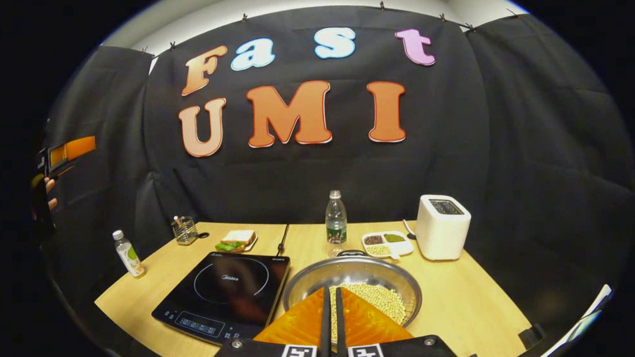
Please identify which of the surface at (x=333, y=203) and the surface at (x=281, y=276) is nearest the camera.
surface at (x=281, y=276)
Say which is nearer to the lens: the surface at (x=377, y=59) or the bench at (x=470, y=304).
bench at (x=470, y=304)
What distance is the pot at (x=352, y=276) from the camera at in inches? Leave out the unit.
15.5
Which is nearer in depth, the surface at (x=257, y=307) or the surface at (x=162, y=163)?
surface at (x=257, y=307)
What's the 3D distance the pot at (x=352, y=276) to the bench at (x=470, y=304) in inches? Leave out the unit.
11.1
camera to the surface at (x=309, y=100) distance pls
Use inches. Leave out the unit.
30.0
